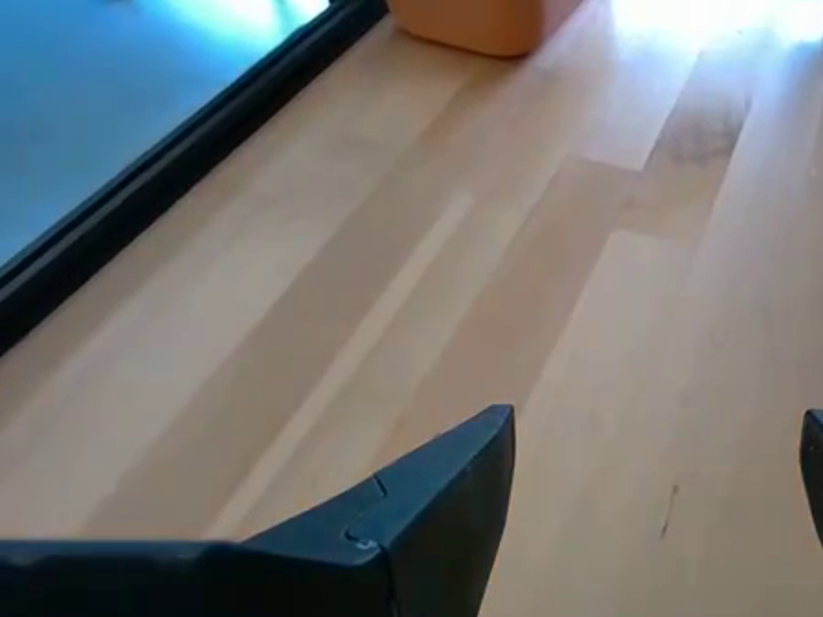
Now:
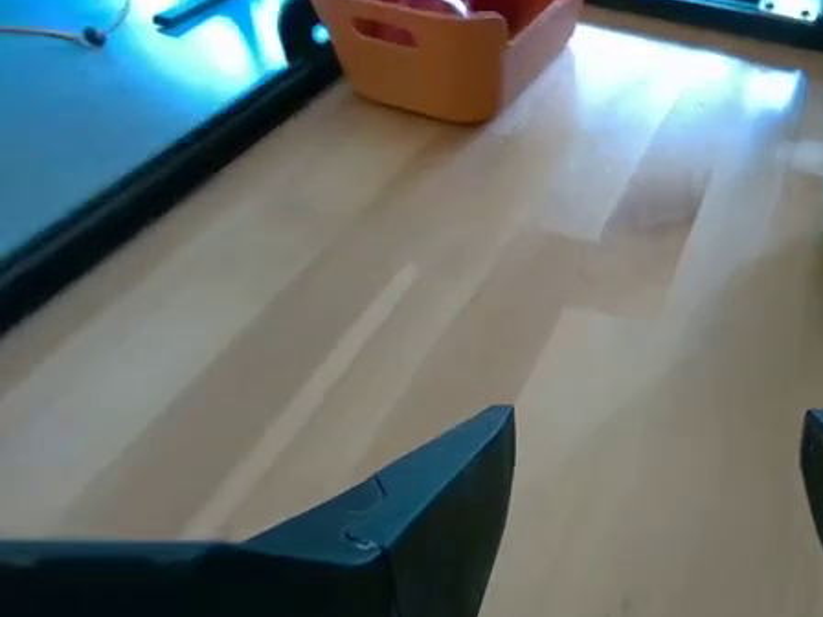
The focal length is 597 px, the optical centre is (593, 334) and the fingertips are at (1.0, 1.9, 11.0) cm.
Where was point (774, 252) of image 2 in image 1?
[813, 180]
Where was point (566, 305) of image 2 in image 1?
[611, 234]
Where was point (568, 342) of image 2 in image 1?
[614, 268]
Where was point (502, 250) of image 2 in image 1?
[548, 180]
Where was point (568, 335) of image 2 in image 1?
[612, 266]
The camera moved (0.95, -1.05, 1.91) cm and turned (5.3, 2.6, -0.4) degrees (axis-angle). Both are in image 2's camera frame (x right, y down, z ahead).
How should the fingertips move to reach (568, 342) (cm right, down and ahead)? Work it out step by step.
Same point in image 1: (614, 268)
Lens distortion: small
With the camera's turn undone = (614, 268) rotated by (-5.3, -2.6, 0.4) degrees = (587, 324)
Disparity in x = 587 − 568 = 19 px
Pixels from centre = 587 − 593 = -6 px
Depth = (focal length × move right − pixels from centre × move ahead) ÷ disparity = (597 × 0.95 − (-6) × 1.91) ÷ 19 = (567.15 − (-11.46)) ÷ 19 = 578.61 ÷ 19 = 30.5 cm
Right of the camera = (x − centre x) × depth ÷ focal length = (568 − 593) × 30.5 ÷ 597 = -1.3 cm
Down from the camera = (y − centre y) × depth ÷ focal length = (342 − 334) × 30.5 ÷ 597 = 0.4 cm
Offset = (right, down, depth) − fingertips = (-1.3, 0.4, 30.5) − (1.0, 1.9, 11.0) = (-2.3, -1.5, 19.5) cm
Is that point where the fingertips would close? no
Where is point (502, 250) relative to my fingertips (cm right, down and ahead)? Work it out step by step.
Same point in image 1: (548, 180)
Lens distortion: small
With the camera's turn undone = (548, 180) rotated by (-5.3, -2.6, 0.4) degrees = (523, 237)
Disparity in x = 523 − 502 = 21 px
Pixels from centre = 523 − 593 = -70 px
Depth = (focal length × move right − pixels from centre × move ahead) ÷ disparity = (597 × 0.95 − (-70) × 1.91) ÷ 21 = (567.15 − (-133.7)) ÷ 21 = 700.85 ÷ 21 = 33.4 cm
Right of the camera = (x − centre x) × depth ÷ focal length = (502 − 593) × 33.4 ÷ 597 = -5.1 cm
Down from the camera = (y − centre y) × depth ÷ focal length = (250 − 334) × 33.4 ÷ 597 = -4.7 cm
Offset = (right, down, depth) − fingertips = (-5.1, -4.7, 33.4) − (1.0, 1.9, 11.0) = (-6.1, -6.6, 22.4) cm
Is that point where the fingertips would close? no
